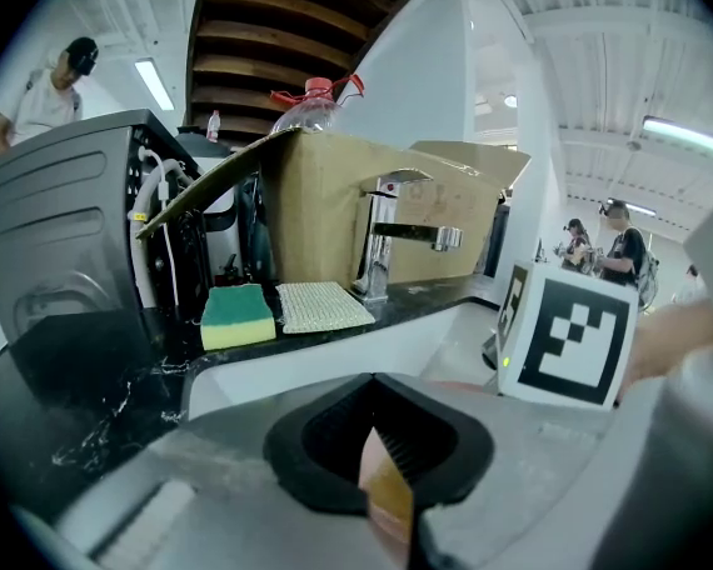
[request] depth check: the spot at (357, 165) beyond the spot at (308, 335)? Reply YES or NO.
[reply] YES
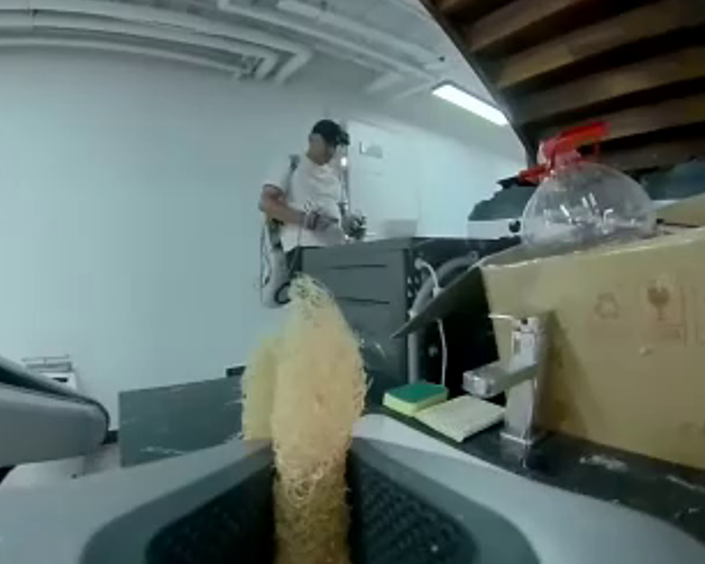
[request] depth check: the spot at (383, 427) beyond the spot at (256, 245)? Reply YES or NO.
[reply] NO
